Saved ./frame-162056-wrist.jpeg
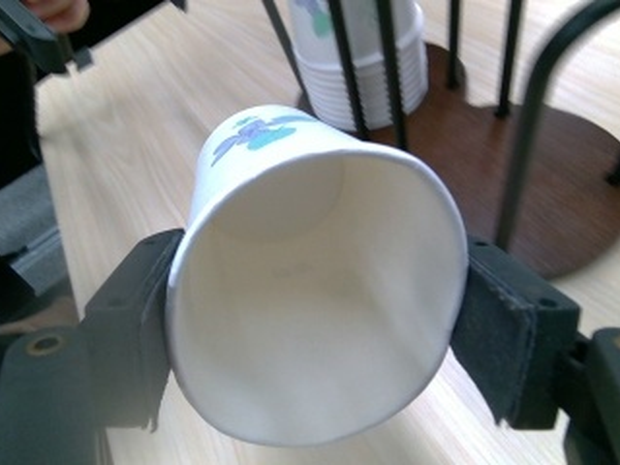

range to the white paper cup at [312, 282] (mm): 136
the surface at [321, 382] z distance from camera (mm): 98
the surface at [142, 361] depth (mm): 66
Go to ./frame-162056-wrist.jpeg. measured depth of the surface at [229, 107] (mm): 326
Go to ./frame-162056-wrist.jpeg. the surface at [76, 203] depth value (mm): 311
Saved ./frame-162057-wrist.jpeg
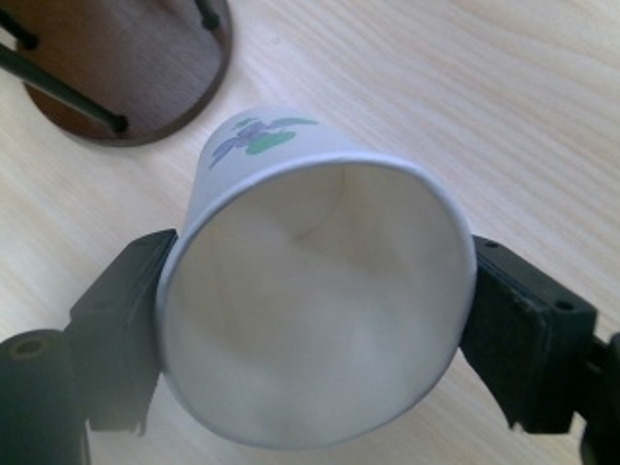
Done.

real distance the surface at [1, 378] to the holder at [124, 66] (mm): 176
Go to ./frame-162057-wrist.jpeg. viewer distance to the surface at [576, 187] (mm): 195
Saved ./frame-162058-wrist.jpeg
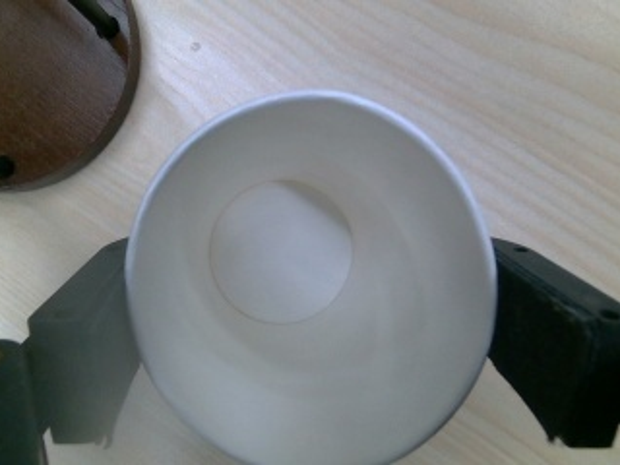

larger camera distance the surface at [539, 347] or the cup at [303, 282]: cup at [303, 282]
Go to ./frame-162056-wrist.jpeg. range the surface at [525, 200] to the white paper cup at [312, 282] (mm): 124
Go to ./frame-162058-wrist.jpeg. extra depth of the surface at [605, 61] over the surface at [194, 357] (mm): 76
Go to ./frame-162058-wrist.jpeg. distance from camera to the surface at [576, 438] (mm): 72
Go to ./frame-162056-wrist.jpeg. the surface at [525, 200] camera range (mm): 204
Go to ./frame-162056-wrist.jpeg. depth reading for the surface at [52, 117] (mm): 401
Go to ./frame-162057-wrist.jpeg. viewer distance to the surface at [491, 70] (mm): 199
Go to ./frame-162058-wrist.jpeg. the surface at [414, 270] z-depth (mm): 101
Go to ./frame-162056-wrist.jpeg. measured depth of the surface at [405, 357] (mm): 98
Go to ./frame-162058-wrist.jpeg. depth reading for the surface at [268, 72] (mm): 160
